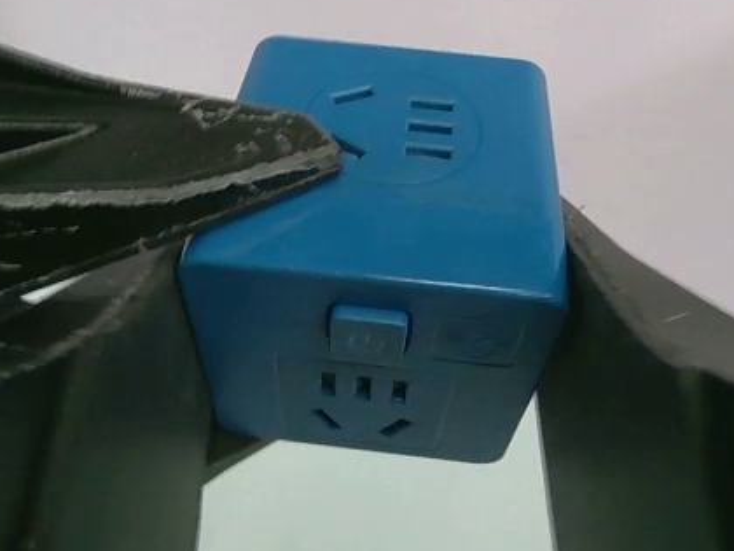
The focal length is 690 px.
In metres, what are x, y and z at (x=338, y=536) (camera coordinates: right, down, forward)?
(-0.024, 0.213, 0.575)

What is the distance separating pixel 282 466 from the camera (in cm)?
61.5

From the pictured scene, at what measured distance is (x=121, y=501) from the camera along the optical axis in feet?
0.28

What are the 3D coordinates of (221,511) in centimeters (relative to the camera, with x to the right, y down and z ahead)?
(-11.4, 18.4, 54.7)

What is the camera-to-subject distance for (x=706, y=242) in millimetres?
550

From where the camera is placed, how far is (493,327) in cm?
10.6

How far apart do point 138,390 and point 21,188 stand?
3.1 cm

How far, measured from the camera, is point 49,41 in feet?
2.33

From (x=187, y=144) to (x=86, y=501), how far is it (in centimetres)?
5.0

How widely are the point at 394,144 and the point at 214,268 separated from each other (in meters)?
0.04

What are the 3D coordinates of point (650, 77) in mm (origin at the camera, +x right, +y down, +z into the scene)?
(214, -149, 503)

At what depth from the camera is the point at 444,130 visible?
0.12 m

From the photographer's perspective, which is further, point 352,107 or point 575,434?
point 352,107

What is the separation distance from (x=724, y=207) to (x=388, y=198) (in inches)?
20.07

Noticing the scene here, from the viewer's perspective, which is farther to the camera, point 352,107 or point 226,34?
point 226,34

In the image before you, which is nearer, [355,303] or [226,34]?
[355,303]

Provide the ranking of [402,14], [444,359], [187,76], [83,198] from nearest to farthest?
[83,198], [444,359], [402,14], [187,76]

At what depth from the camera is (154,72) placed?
2.257 ft

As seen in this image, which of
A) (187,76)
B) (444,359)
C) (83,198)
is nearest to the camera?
(83,198)

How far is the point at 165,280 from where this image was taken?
100mm

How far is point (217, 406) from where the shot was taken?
0.13m

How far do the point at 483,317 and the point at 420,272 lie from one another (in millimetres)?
12

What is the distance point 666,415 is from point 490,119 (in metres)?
0.07
